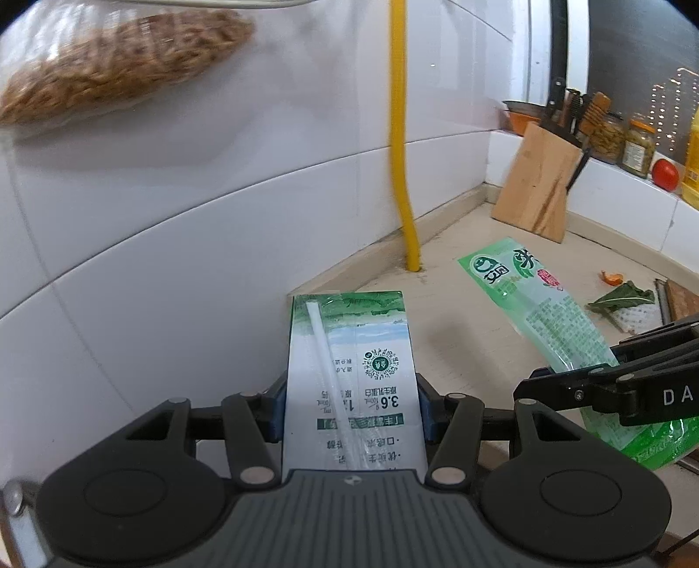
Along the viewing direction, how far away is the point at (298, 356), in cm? 12.5
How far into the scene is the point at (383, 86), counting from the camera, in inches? 12.7
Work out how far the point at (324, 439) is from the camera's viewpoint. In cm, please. 10.5
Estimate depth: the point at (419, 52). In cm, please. 33.6
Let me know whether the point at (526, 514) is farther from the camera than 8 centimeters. no
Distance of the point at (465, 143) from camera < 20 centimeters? no
